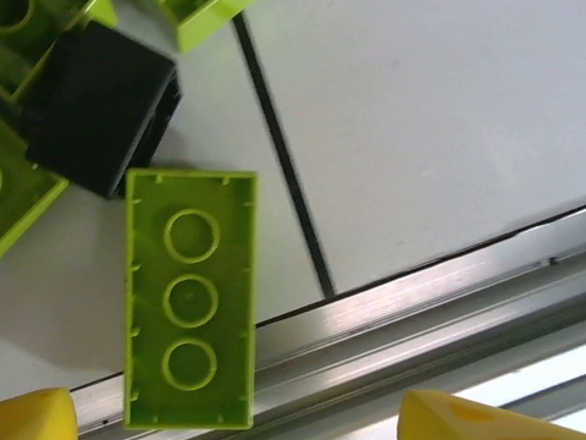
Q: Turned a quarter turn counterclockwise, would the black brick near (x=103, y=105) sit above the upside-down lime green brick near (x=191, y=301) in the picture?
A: no
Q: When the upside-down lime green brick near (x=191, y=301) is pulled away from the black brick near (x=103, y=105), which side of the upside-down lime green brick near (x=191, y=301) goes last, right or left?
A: left
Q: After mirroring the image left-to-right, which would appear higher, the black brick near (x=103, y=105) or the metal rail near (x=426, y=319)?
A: the black brick
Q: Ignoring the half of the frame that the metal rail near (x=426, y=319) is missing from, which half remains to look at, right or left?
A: right
